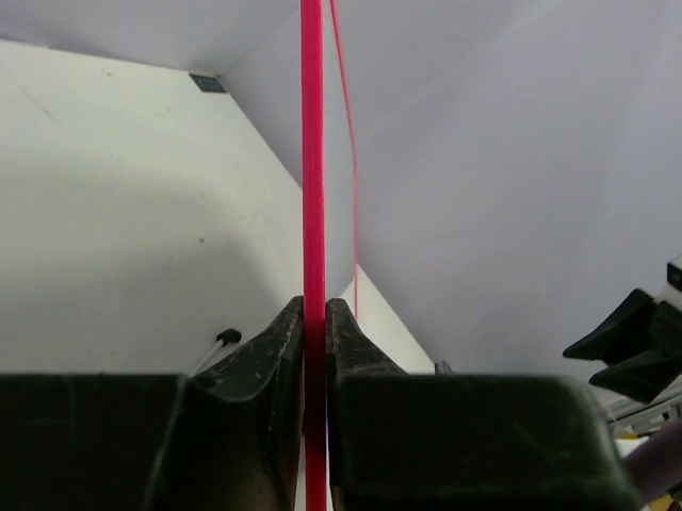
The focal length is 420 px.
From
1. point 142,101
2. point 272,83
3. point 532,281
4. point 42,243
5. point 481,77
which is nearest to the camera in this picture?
point 42,243

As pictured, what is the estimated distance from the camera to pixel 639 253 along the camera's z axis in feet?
2.612

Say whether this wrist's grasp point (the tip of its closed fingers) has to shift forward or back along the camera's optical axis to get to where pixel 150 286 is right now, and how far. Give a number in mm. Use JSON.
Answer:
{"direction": "forward", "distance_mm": 173}

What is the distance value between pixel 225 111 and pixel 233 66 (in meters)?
0.150

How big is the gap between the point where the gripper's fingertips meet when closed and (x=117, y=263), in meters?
0.219

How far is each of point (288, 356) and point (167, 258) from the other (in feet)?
0.979

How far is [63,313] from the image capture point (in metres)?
0.249

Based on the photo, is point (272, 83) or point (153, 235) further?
point (272, 83)

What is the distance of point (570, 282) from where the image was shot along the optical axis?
0.833 m

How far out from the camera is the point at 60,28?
378mm

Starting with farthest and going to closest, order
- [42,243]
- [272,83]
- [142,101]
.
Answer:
[272,83]
[142,101]
[42,243]

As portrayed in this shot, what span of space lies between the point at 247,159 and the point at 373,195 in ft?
0.916

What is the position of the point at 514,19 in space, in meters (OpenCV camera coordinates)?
(0.305, -0.404, 0.696)

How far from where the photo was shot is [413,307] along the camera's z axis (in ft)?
2.928

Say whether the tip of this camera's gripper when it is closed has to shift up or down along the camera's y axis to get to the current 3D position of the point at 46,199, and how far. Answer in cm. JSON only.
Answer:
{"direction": "up", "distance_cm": 5.8}

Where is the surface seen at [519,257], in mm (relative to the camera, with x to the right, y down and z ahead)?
(371, -5, 829)

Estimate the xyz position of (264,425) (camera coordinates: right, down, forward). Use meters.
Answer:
(-0.010, 0.024, 0.061)

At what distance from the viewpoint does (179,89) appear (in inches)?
22.49

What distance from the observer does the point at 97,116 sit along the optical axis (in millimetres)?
383

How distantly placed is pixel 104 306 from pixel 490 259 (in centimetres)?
73.2

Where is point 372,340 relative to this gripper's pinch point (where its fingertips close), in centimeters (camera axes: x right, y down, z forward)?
(6.7, 11.0, 51.1)

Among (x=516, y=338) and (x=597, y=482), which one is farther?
(x=516, y=338)

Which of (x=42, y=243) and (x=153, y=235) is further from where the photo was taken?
(x=153, y=235)

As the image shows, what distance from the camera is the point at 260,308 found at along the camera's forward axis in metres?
0.438

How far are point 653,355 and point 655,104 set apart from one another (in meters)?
0.495

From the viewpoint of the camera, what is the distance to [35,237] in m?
0.261

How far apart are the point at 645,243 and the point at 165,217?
2.792 ft
